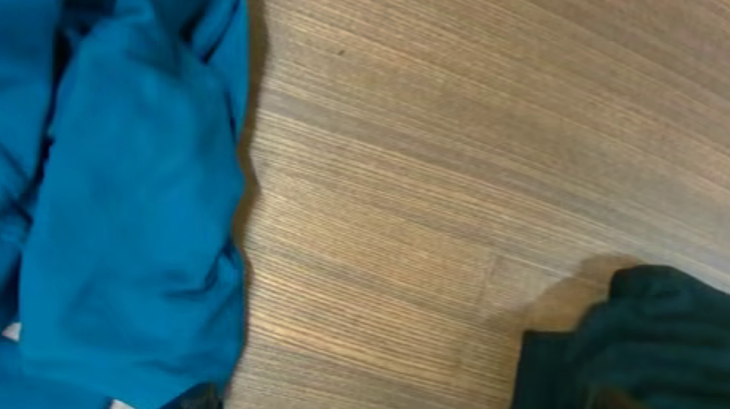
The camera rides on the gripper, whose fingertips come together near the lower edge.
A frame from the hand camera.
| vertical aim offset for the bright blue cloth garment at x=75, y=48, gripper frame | Up by 4 cm. |
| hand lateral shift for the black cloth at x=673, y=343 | Right by 18 cm. |
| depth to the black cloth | 34 cm. |
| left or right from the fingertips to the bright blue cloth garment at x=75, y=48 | Left. |
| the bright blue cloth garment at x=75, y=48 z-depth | 25 cm. |
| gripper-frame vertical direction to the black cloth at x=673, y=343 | Down. |
